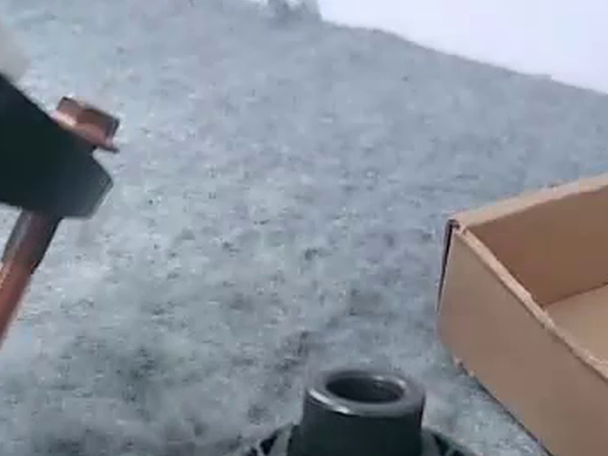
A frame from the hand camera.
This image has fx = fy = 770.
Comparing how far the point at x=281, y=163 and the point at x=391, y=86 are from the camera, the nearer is the point at x=281, y=163.
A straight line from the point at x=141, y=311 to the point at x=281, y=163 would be 10.6 cm long.
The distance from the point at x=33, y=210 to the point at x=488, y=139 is 23.2 cm.
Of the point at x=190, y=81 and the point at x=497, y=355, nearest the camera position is the point at x=497, y=355.
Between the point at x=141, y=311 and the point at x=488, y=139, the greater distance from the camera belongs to the point at x=488, y=139.
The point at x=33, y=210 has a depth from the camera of 16.8 cm.
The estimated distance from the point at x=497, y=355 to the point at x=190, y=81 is 25.7 cm.
